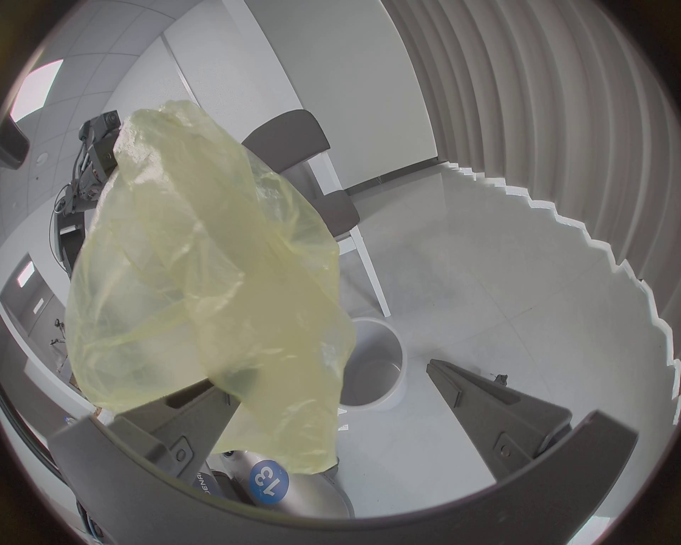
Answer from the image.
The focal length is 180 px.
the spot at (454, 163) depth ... 1537 mm
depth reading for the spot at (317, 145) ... 614 mm
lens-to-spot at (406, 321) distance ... 669 mm
